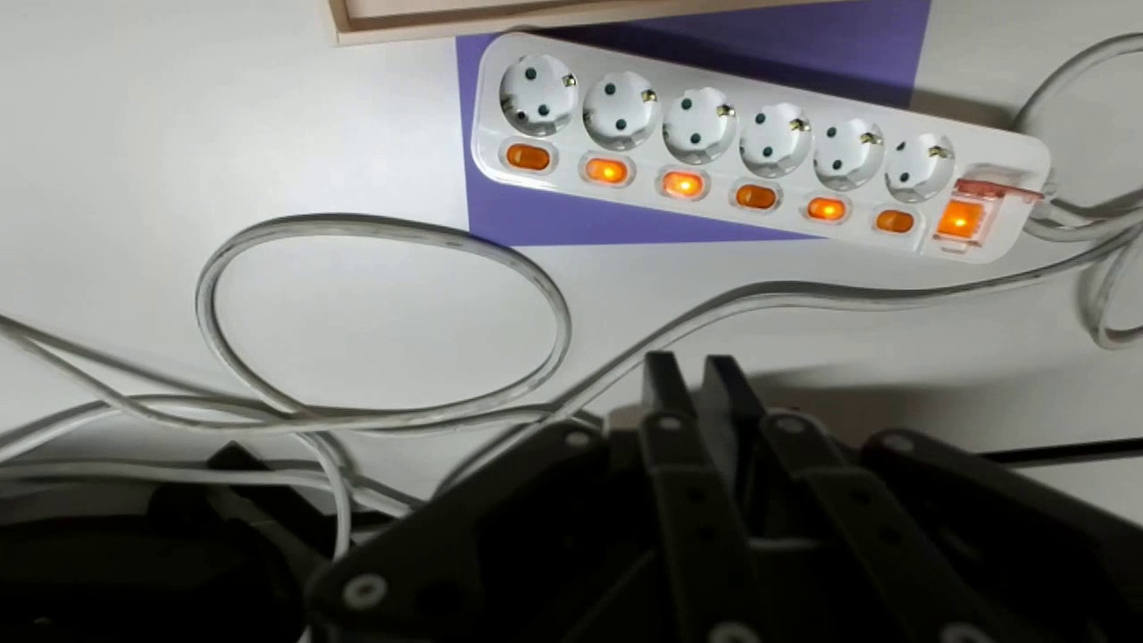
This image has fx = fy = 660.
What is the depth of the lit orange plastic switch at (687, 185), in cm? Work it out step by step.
True span ≈ 2.4 cm
Endpoints: (661, 182), (705, 187)
Span in the image = √((705 - 661)² + (187 - 182)²) = 44 px
Distance = focal length · true span / span in the image = 660 · 2.4 / 44 = 36.0 cm
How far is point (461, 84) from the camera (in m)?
0.356
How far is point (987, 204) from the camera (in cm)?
37.1
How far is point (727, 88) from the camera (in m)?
0.336
